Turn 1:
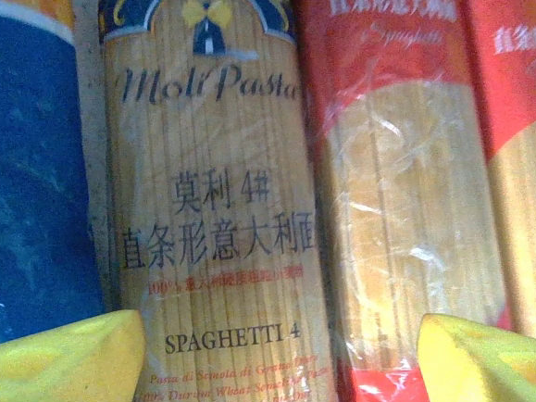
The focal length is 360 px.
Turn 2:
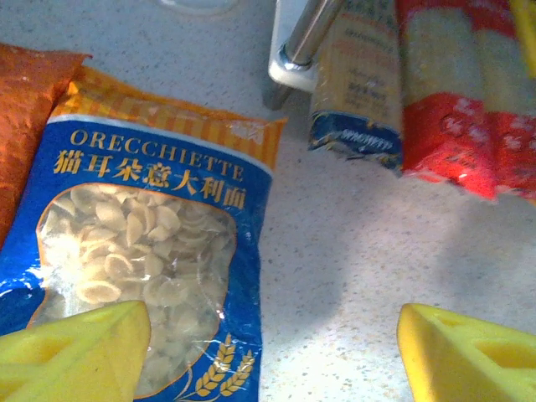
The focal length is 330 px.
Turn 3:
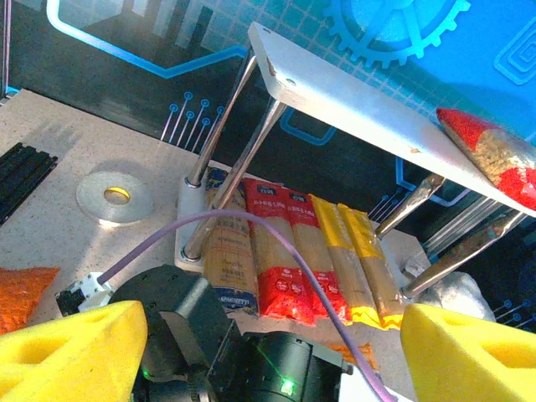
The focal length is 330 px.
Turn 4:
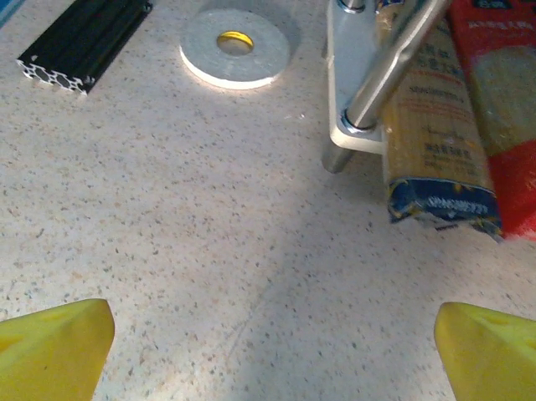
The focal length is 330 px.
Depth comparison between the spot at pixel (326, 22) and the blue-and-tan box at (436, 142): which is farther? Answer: The spot at pixel (326, 22).
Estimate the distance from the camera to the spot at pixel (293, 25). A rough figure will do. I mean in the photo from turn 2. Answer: Roughly 0.29 m.
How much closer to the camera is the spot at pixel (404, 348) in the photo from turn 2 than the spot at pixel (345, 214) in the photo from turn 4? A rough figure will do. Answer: 0.21 m.
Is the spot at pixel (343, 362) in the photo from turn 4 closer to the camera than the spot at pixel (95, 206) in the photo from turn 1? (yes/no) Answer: No.
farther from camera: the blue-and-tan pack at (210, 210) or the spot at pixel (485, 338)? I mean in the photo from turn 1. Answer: The blue-and-tan pack at (210, 210).
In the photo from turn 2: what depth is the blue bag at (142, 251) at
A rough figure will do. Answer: Roughly 0.21 m.
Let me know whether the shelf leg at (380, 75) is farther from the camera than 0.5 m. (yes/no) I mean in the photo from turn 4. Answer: No.
